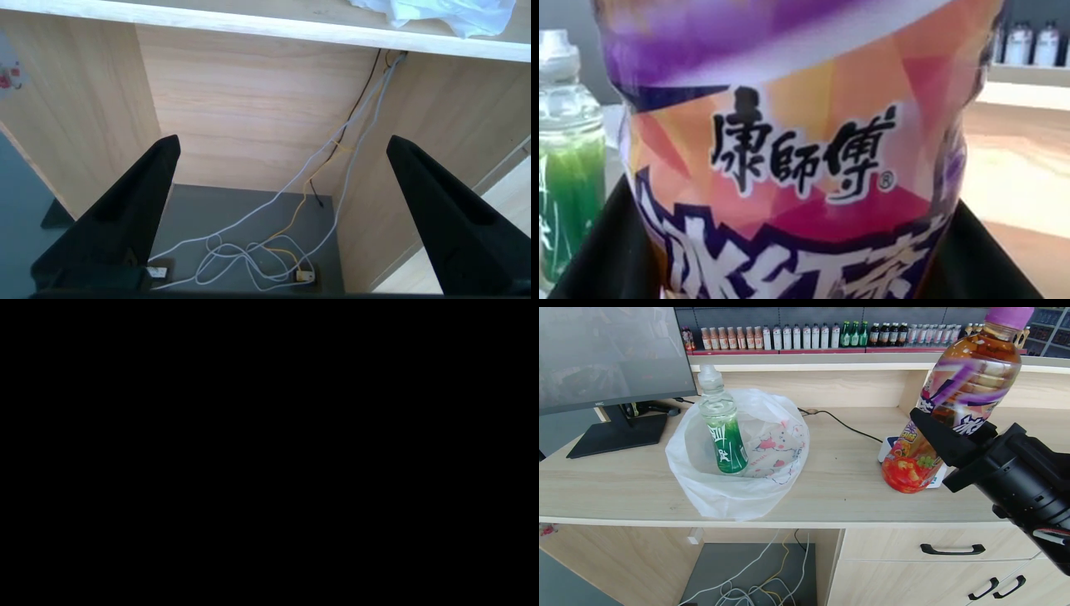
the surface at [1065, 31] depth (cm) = 199.4
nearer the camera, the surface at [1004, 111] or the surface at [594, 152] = surface at [594, 152]
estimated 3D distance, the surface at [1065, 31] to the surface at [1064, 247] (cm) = 168.6
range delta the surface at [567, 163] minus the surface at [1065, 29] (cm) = -162.6
